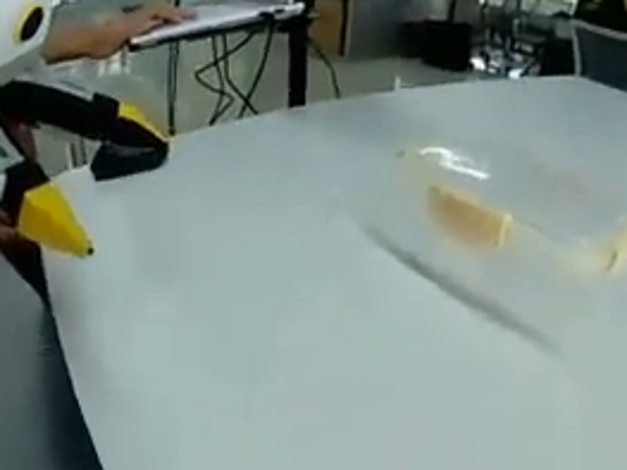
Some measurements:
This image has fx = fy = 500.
Question: camera to the spot at [213, 149] distance pls
Answer: The distance between the camera and the spot at [213, 149] comes out to 0.608 meters.

Question: camera to the spot at [556, 256] distance pls
Answer: The distance between the camera and the spot at [556, 256] comes out to 0.261 meters.

Question: camera to the spot at [430, 342] distance pls
Answer: The distance between the camera and the spot at [430, 342] comes out to 0.292 meters.

Question: camera to the spot at [70, 249] distance pls
Answer: The distance between the camera and the spot at [70, 249] comes out to 0.254 meters.

Question: camera to the spot at [339, 5] distance pls
Answer: The distance between the camera and the spot at [339, 5] comes out to 4.515 meters.

Question: camera to the spot at [187, 337] distance pls
Answer: The distance between the camera and the spot at [187, 337] comes out to 0.313 meters.

Question: Estimate the camera's range to the spot at [461, 25].
Answer: The spot at [461, 25] lies at roughly 4.485 meters from the camera.

Question: distance the spot at [461, 25] and the spot at [70, 249]
Answer: The straight-line distance between the spot at [461, 25] and the spot at [70, 249] is 4.937 meters.

